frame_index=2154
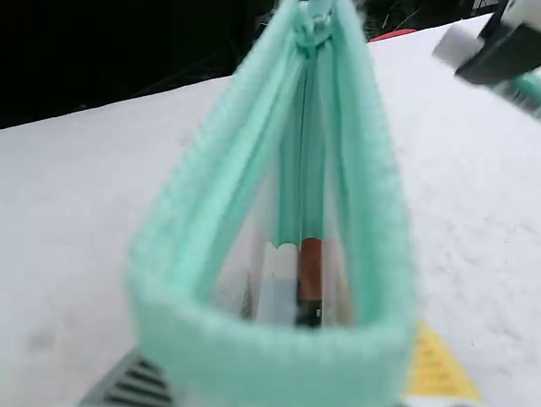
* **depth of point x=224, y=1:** 557 millimetres
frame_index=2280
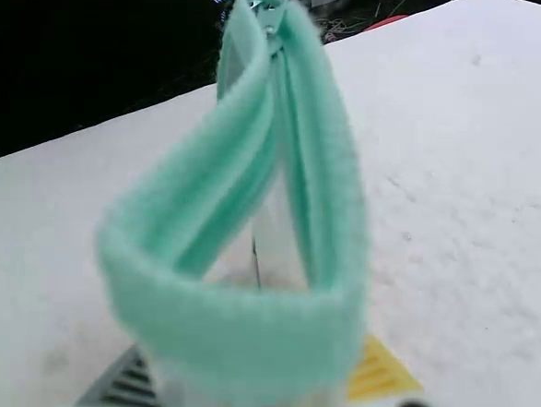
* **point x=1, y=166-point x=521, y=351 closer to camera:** point x=521, y=351
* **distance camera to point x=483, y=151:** 386 millimetres
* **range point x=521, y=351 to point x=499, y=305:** 32 millimetres
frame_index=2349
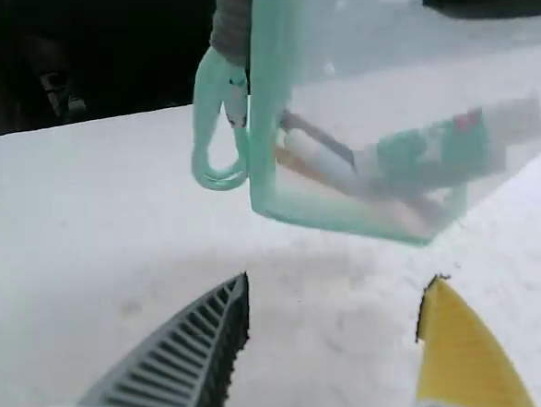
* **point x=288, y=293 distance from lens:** 318 millimetres
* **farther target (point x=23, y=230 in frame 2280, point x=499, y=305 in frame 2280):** point x=23, y=230 in frame 2280
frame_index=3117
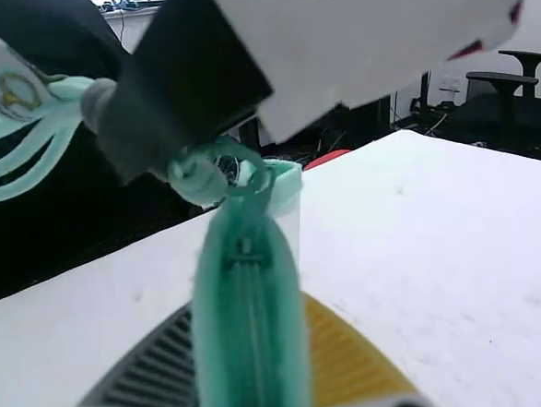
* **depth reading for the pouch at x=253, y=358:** 95 millimetres
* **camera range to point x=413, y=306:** 378 millimetres
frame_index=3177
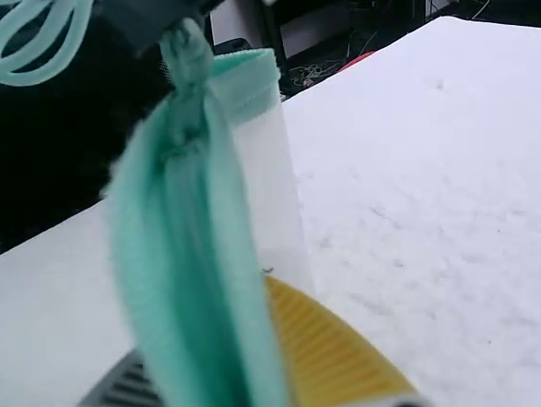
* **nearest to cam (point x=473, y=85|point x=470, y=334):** point x=470, y=334
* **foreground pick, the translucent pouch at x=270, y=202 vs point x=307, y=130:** the translucent pouch at x=270, y=202
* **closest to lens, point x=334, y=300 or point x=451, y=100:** point x=334, y=300
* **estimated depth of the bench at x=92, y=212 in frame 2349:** 387 millimetres
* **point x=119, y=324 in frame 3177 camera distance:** 347 millimetres
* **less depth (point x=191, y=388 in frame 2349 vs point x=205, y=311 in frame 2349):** point x=191, y=388 in frame 2349
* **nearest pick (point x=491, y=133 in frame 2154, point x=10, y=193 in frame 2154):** point x=10, y=193 in frame 2154
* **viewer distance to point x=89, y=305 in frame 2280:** 305 millimetres
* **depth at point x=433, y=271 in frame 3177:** 314 millimetres
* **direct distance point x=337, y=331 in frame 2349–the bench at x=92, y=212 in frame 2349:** 245 millimetres
